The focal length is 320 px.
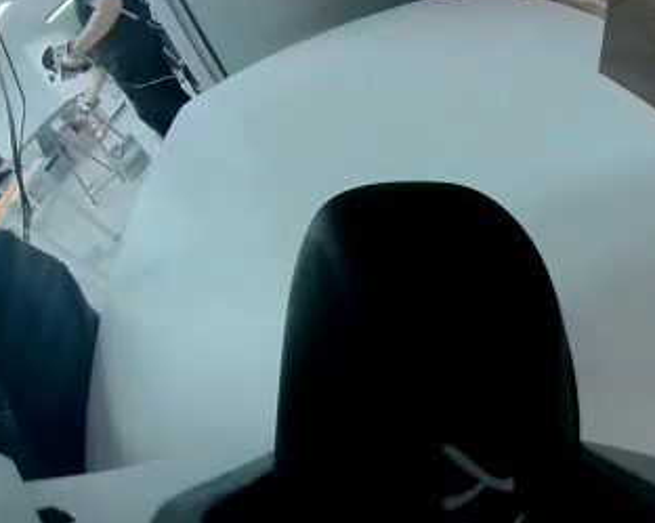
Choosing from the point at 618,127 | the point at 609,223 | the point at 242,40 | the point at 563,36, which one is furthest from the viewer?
the point at 242,40

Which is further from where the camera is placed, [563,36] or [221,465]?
[563,36]

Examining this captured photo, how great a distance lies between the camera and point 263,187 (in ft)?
0.858

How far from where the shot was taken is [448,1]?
43.1 cm

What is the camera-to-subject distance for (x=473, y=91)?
0.744 ft

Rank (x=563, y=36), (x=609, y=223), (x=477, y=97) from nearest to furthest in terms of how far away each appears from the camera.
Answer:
(x=609, y=223), (x=477, y=97), (x=563, y=36)

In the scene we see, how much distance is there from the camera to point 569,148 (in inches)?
5.93

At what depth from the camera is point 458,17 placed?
0.358 m

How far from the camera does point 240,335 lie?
0.183 meters

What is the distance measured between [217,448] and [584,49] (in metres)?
0.432

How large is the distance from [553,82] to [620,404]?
0.250 meters

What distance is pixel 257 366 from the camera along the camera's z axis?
165mm

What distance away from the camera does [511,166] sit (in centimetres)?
16.2

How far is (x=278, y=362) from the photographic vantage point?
16.0 centimetres

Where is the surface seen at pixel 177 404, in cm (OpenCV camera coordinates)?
(-9.1, 7.9, 17.9)

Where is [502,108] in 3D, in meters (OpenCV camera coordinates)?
(0.121, -0.119, 0.199)

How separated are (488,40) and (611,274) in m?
0.312

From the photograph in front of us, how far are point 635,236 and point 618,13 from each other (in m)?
0.189

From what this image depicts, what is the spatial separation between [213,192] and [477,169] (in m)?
0.229

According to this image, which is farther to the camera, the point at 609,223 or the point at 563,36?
the point at 563,36

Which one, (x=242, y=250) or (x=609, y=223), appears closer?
(x=609, y=223)

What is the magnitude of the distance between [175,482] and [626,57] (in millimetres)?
405

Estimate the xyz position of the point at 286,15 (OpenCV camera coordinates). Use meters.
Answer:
(-0.128, -0.543, 0.653)
